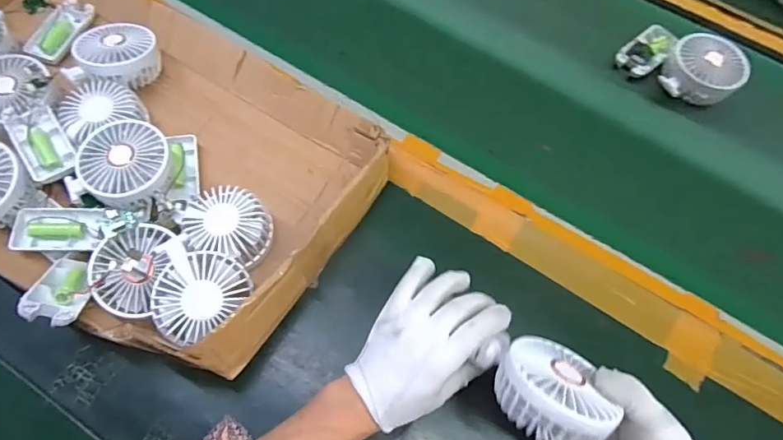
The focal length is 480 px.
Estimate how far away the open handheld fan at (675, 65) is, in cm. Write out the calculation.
Edges: (628, 41), (744, 86)
True span ≈ 15.6 cm
Span in pixels = √((744 − 628)² + (86 − 41)²) = 124 px
Depth = focal length × true span / span in pixels = 480 × 15.6 / 124 = 60.4 cm
